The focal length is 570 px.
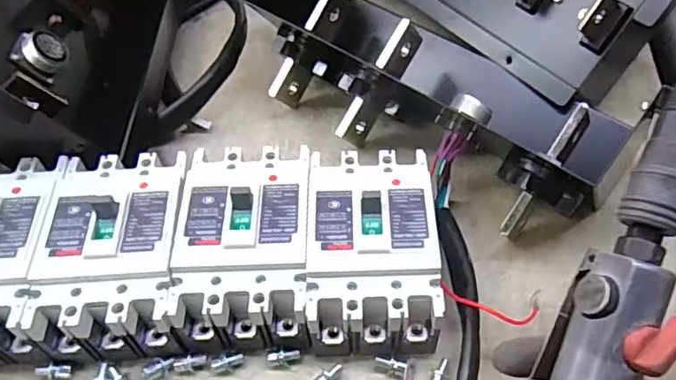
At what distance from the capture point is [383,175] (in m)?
0.438

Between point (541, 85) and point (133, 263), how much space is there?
1.240 ft

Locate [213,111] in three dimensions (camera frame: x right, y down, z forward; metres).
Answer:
(-0.123, -0.076, 0.584)

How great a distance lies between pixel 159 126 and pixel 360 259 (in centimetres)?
25.6

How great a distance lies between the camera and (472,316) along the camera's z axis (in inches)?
14.93

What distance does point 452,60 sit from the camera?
1.875ft

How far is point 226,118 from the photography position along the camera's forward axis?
57.8 cm

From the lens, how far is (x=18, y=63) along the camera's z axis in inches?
20.76

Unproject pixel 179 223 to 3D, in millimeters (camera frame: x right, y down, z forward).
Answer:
(-112, 25, 409)

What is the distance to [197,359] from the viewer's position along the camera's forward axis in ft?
1.311

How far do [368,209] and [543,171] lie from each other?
138 mm

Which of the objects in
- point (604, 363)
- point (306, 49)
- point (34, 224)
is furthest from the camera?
point (306, 49)

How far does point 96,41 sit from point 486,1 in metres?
0.426

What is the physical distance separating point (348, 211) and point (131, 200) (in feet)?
0.517

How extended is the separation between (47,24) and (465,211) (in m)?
0.440

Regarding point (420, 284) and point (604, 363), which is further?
point (420, 284)

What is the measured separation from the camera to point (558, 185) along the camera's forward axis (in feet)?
1.383

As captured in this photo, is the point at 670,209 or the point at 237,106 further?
the point at 237,106

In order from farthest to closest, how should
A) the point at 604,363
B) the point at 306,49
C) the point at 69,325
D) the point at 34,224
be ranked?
1. the point at 306,49
2. the point at 34,224
3. the point at 69,325
4. the point at 604,363

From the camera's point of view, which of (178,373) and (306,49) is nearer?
(178,373)

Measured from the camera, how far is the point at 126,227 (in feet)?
1.335

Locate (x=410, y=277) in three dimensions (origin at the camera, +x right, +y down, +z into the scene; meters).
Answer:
(0.050, 0.061, 0.380)

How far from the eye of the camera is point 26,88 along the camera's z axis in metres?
0.473
